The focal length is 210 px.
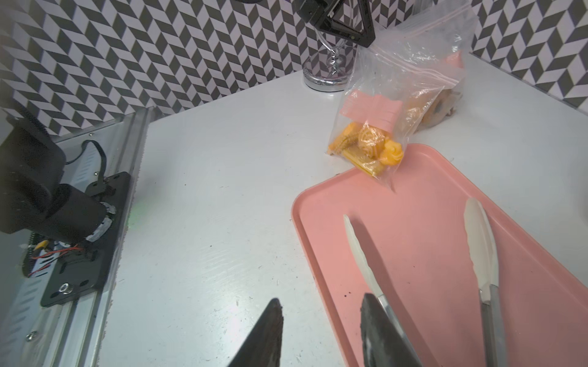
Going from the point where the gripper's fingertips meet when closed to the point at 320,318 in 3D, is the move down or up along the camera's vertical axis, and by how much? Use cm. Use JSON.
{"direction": "down", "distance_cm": 7.1}

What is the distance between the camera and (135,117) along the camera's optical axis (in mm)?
490

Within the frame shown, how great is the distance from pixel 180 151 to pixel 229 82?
8.53 inches

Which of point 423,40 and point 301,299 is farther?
point 423,40

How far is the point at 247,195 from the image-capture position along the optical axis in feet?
1.03

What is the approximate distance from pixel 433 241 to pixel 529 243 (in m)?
0.09

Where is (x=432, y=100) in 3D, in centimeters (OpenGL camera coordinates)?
(16.7, 10.9, -26.9)

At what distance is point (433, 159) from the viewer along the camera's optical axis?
303 mm

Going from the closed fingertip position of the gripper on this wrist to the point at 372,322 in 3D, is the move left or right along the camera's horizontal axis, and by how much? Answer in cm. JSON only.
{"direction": "right", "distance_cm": 2.0}

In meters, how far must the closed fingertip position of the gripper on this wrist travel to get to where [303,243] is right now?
0.15

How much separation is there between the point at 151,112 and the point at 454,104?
2.090 feet

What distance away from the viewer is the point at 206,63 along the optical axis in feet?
1.53

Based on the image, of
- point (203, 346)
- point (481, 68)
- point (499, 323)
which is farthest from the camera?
point (481, 68)

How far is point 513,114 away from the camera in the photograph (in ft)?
1.14

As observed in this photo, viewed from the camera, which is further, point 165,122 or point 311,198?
point 165,122

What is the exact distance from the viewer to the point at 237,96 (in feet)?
1.62

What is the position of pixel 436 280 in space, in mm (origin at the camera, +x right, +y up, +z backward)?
(136, -88, -213)

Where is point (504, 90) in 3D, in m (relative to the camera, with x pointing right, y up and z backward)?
(0.376, 0.175, -0.388)

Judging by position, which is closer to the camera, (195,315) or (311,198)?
(195,315)

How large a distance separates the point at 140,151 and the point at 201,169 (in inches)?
6.46

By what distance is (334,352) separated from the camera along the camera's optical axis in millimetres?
192

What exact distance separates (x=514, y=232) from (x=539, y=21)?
1.324 feet

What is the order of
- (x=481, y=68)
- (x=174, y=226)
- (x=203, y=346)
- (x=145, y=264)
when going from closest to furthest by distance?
(x=203, y=346)
(x=145, y=264)
(x=174, y=226)
(x=481, y=68)

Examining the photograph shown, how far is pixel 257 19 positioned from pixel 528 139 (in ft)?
1.74

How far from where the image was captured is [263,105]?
0.45 metres

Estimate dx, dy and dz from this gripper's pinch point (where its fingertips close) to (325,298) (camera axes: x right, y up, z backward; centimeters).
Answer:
(1.7, -5.4, -11.9)

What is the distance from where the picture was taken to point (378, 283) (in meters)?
0.21
